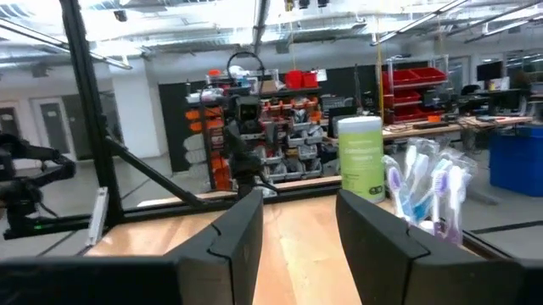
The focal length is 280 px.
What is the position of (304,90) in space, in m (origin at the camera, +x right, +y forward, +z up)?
(0.270, 2.351, 0.544)

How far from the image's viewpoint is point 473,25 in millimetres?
4974

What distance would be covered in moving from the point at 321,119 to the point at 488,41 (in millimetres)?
4734

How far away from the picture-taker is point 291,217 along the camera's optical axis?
0.67 metres

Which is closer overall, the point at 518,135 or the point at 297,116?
the point at 297,116

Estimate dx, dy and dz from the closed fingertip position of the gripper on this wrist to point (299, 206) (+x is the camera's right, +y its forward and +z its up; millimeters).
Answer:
(59, 619, -121)

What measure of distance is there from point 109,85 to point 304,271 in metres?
6.02

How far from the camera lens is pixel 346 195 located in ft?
0.32

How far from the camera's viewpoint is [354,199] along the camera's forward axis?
0.311ft

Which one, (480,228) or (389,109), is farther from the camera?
(389,109)

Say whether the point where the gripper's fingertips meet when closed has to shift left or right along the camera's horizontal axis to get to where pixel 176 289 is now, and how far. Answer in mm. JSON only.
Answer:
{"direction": "left", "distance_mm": 23}

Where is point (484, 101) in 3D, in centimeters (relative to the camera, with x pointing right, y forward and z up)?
(261.4, 335.2, 64.9)

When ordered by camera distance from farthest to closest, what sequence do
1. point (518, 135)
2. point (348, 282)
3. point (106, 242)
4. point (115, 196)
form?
point (518, 135)
point (115, 196)
point (106, 242)
point (348, 282)

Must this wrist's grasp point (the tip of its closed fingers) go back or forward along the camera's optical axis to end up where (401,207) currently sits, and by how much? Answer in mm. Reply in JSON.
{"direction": "forward", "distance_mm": 245}

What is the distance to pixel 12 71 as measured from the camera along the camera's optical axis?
15.306 feet

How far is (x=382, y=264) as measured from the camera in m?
0.07

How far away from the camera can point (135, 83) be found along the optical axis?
535.6cm

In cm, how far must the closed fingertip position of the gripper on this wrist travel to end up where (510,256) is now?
45.6

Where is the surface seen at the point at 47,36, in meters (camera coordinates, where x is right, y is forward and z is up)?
(-3.280, 3.975, 1.722)

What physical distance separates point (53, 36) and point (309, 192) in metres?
5.02

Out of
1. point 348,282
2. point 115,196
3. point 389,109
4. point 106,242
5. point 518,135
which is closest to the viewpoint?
point 348,282

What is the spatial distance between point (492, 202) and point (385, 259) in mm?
3237

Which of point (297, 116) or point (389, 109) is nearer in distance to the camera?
point (297, 116)

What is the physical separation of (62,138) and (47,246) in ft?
17.56

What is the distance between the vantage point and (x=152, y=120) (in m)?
5.42

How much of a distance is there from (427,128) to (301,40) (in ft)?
11.08

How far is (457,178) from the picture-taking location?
308mm
